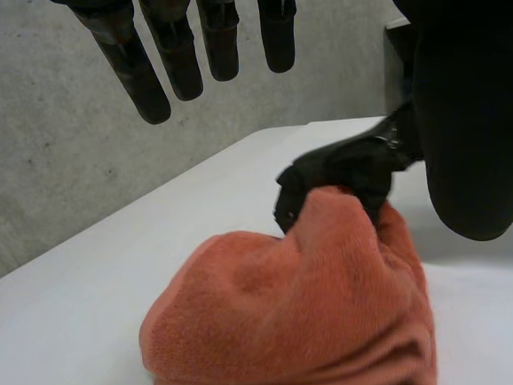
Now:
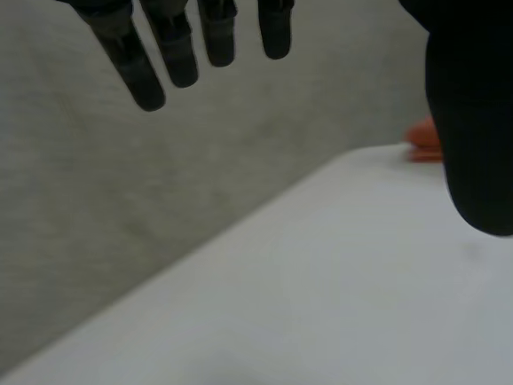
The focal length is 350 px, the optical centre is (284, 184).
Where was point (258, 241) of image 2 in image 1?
[153, 221]
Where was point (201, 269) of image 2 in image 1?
[86, 251]
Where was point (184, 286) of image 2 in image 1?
[62, 270]
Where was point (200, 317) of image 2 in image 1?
[73, 303]
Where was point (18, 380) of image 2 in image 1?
out of view
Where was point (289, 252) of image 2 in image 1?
[182, 231]
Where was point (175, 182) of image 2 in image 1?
[58, 156]
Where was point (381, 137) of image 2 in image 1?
[295, 119]
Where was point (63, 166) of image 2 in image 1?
out of view
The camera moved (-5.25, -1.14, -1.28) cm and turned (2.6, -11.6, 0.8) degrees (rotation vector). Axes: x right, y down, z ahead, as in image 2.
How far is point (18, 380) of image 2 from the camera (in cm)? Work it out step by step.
Same point in image 1: out of view, so can't triangulate
Depth by eye ~ 49.9 cm
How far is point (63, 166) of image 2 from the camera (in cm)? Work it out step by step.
Same point in image 1: out of view, so can't triangulate
Depth by eye ~ 58.3 cm
